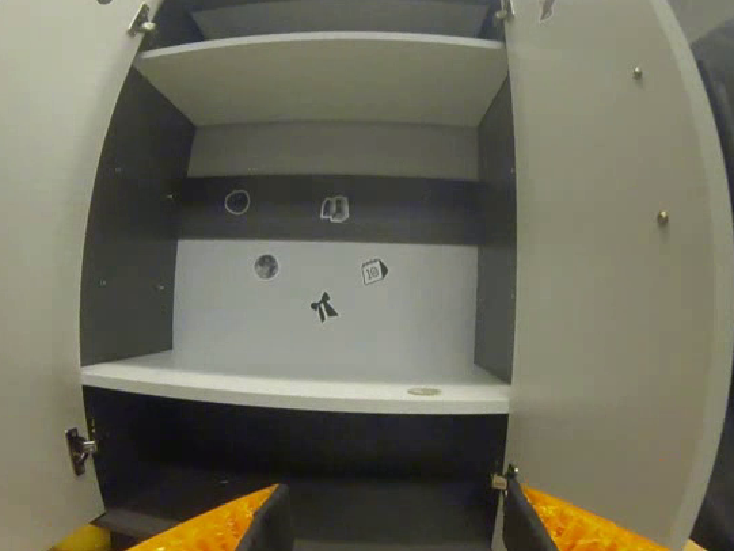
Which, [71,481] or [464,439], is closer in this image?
[71,481]

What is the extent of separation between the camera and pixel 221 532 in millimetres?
105

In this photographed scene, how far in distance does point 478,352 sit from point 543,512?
20.01 inches

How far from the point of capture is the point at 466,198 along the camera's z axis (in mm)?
660

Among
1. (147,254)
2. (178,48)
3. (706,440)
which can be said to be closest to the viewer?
(706,440)

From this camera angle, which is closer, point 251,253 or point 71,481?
point 71,481

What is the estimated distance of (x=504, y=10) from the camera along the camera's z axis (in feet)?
1.362

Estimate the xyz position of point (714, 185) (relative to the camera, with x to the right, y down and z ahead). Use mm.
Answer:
(138, -46, 129)

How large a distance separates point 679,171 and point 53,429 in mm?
531

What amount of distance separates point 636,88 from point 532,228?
0.618 ft

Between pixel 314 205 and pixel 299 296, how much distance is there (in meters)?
0.160

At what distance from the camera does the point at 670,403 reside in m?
0.146

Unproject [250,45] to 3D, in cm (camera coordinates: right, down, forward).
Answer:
(-14.7, -31.8, 44.3)

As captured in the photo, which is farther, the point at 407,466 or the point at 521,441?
the point at 407,466

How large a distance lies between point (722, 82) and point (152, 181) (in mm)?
1212

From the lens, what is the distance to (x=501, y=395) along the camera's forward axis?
1.278ft

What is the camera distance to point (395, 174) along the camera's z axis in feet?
2.179

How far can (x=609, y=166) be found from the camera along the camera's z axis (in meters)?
0.216

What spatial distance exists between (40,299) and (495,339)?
518 millimetres

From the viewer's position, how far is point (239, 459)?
0.584 m

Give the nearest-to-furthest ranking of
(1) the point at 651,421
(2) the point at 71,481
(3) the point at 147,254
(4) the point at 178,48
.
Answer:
1. (1) the point at 651,421
2. (2) the point at 71,481
3. (4) the point at 178,48
4. (3) the point at 147,254

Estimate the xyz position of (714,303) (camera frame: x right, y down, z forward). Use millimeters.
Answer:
(133, 9, 126)

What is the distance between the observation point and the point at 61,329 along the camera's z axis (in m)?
0.357
